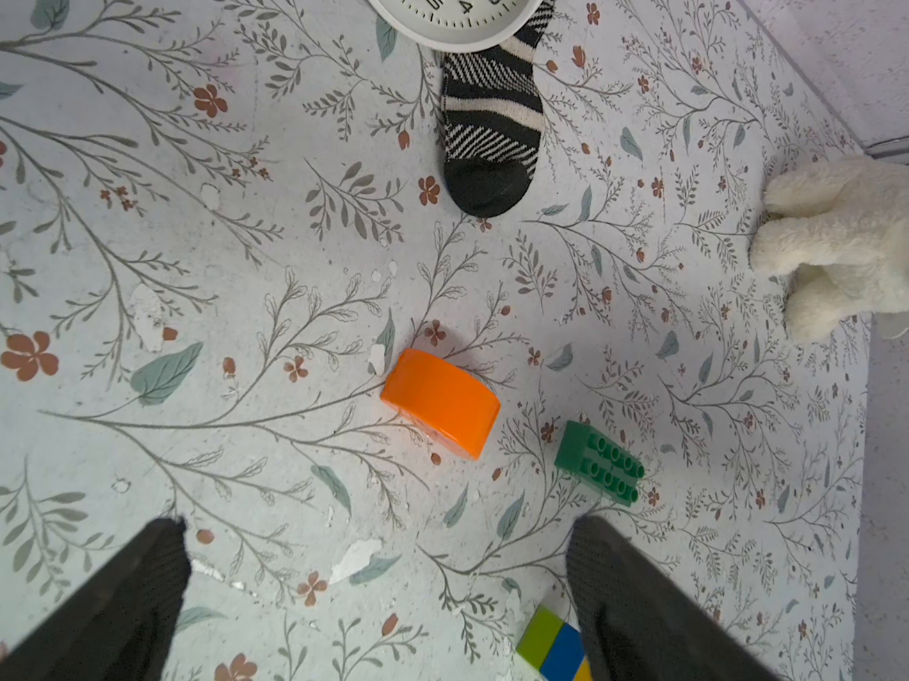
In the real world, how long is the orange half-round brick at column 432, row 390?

58 millimetres

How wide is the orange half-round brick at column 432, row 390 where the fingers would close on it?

33 millimetres

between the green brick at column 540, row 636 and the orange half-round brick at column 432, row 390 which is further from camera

the green brick

